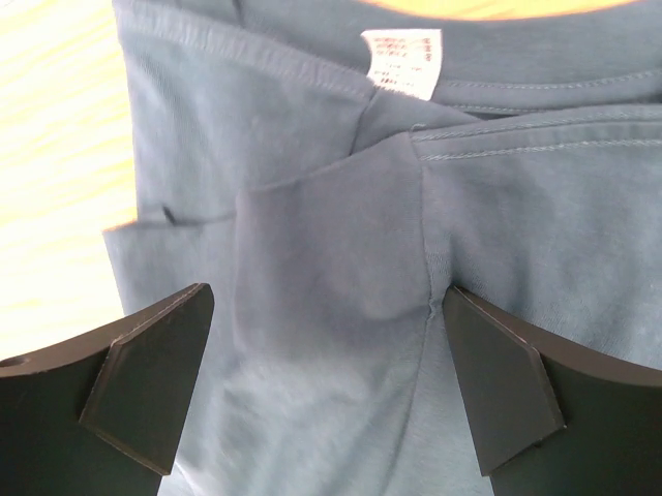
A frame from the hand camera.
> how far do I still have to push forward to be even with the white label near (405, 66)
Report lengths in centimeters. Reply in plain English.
That'd be 5.4 cm.
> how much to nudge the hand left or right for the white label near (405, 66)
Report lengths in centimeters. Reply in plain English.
Roughly 2.8 cm right.
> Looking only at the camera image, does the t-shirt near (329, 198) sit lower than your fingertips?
No.
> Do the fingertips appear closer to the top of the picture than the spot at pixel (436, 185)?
No.
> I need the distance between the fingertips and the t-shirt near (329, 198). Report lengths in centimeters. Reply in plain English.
About 3.6 cm straight-line.
